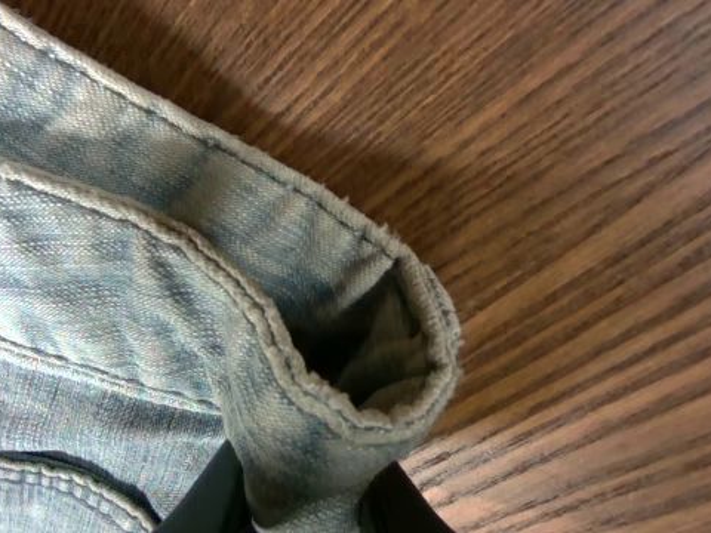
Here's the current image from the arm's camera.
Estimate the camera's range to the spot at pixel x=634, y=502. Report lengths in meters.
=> 0.089 m.
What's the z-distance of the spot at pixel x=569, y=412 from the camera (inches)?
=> 3.3 in.
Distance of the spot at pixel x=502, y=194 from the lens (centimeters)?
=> 7.4 cm.
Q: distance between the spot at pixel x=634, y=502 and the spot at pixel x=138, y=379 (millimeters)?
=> 96 mm.
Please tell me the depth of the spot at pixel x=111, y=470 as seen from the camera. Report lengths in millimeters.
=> 112 mm.
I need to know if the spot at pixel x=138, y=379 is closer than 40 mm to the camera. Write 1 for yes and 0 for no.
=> 0
